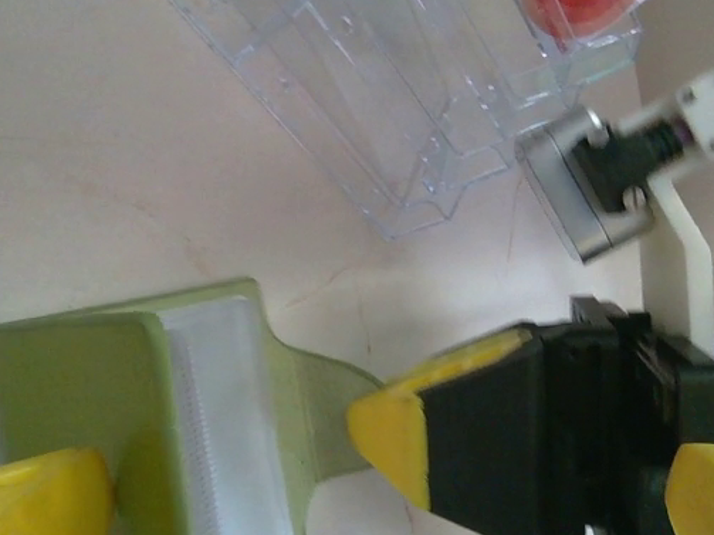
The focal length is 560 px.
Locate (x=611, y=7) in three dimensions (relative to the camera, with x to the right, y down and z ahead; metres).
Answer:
(0.103, -0.105, 0.220)

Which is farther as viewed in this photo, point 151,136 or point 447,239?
point 447,239

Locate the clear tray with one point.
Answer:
[349, 84]

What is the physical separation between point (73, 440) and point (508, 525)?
114 millimetres

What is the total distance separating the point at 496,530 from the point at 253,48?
0.586 ft

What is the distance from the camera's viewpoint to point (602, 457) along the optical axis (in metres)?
0.15

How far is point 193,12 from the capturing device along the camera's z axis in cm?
18.7

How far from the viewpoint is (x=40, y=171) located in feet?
0.49

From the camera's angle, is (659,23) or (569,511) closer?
(569,511)

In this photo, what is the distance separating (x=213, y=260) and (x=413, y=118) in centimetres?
13.2

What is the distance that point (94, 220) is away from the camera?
15.8cm

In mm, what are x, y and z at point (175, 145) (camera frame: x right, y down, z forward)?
(-57, -39, 178)

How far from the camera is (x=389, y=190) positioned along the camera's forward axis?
250 mm

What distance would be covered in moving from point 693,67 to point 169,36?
1.967ft

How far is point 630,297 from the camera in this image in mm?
467

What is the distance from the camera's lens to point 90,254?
156mm

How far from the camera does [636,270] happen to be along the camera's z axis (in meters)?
0.49

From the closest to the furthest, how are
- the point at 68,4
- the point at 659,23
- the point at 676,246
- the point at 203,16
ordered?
the point at 676,246 → the point at 68,4 → the point at 203,16 → the point at 659,23
